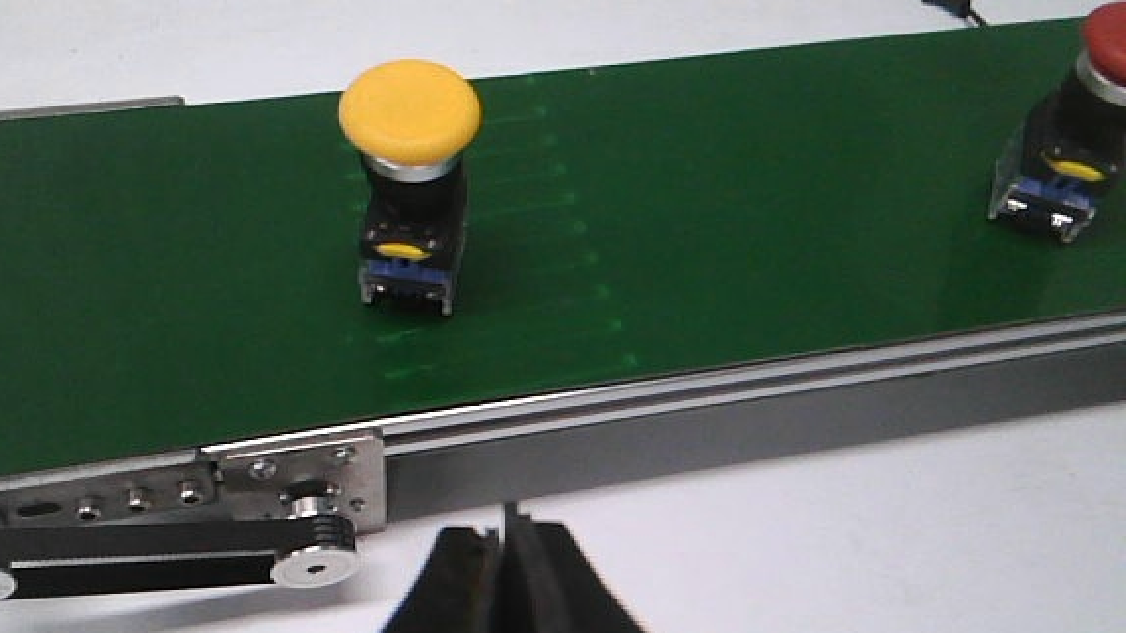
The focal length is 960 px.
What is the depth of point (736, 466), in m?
0.371
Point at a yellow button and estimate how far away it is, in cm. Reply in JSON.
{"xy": [409, 113], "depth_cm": 26.4}
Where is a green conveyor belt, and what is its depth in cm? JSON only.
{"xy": [685, 213], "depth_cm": 34.8}
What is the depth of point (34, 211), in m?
0.332
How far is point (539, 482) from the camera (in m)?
0.362
